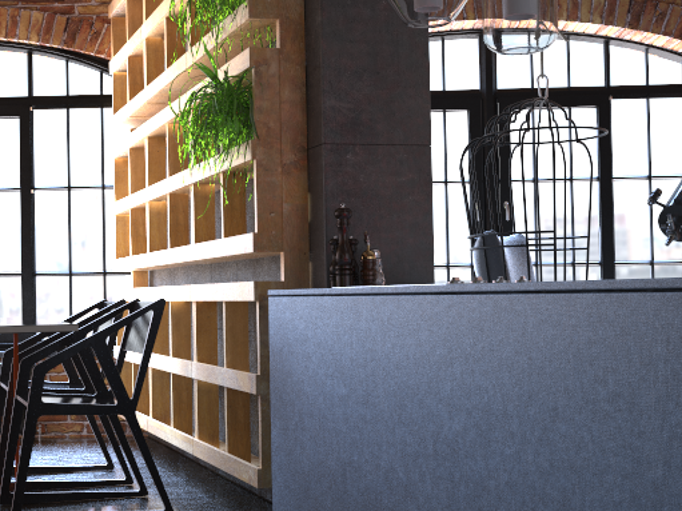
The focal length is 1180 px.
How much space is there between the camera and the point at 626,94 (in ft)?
24.4

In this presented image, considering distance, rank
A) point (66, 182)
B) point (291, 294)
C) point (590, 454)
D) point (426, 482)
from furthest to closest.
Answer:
point (66, 182), point (291, 294), point (426, 482), point (590, 454)

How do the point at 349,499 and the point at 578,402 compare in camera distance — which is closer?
the point at 578,402

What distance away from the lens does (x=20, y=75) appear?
43285mm

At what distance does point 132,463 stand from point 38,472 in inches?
33.9

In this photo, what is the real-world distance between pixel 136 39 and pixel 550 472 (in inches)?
168

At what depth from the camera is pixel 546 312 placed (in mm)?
2348

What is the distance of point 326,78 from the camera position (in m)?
4.11

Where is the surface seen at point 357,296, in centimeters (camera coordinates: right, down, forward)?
(4, 11, 326)

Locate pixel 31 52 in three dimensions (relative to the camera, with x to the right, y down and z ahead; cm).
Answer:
(-188, -124, 706)

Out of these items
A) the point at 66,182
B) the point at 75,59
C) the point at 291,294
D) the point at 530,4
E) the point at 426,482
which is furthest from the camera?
the point at 66,182

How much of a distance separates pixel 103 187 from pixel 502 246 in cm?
270

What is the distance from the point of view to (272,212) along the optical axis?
13.7 ft

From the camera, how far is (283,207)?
13.7 feet

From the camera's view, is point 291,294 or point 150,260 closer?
point 291,294

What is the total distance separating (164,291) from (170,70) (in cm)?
102

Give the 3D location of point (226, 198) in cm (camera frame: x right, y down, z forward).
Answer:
(-44, -22, 453)

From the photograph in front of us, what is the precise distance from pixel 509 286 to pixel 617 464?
0.48m

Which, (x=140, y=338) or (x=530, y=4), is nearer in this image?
(x=530, y=4)

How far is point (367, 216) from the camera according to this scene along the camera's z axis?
4145mm

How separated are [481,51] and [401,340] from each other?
15.4 feet

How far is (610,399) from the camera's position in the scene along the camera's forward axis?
2151mm

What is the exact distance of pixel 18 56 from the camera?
43.3 metres
